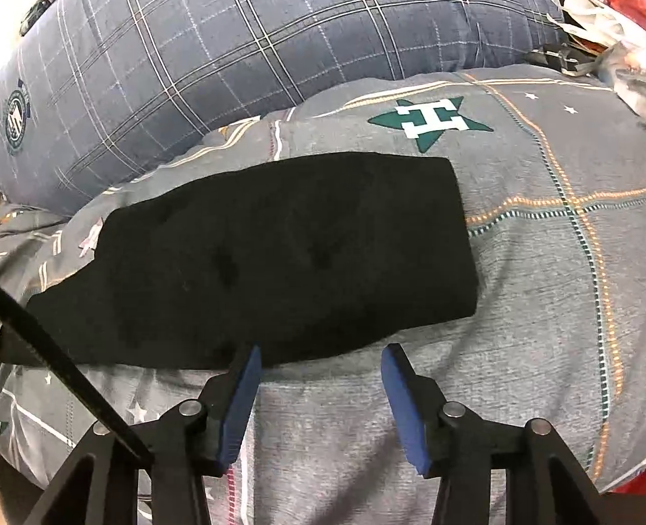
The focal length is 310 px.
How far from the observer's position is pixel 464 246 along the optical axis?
0.484ft

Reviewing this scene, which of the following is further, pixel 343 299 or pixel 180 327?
pixel 180 327

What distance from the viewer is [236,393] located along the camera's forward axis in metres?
0.086

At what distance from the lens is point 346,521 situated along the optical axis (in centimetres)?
11.4

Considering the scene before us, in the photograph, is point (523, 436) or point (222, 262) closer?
point (523, 436)

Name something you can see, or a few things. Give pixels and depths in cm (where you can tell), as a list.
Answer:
- grey patterned bedding (548, 275): 14.4 cm
- black cable (27, 325)
- large blue plaid pillow (250, 42): 33.8 cm
- black pants (275, 256): 16.9 cm

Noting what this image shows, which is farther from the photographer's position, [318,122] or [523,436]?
[318,122]

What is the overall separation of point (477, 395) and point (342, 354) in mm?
78

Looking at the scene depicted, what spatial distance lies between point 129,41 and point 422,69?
18.05 inches

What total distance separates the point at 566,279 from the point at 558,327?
0.100ft

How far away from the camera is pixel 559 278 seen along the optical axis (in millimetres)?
140

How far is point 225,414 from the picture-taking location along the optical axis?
0.249ft

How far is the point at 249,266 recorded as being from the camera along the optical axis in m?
0.171

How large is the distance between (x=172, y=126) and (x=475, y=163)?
43.9cm

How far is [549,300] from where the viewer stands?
0.451 ft

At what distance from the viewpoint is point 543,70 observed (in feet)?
0.900

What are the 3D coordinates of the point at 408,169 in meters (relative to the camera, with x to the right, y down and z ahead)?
(0.053, -0.058, 0.178)

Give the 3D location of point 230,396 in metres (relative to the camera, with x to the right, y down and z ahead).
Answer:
(-0.028, 0.041, 0.084)
